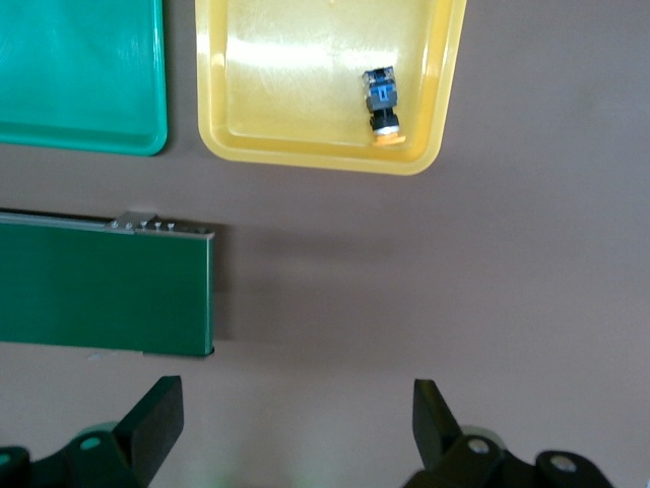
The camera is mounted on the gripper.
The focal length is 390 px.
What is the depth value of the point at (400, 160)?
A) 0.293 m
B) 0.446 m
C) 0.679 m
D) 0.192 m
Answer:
B
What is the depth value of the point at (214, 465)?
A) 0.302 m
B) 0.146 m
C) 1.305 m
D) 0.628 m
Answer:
D
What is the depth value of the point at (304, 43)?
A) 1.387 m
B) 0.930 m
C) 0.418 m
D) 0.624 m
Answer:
C
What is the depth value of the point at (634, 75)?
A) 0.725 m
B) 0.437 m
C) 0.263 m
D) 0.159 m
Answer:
B
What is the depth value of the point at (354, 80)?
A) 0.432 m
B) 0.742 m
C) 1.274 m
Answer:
A
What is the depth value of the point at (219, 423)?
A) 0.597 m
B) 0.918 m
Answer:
A
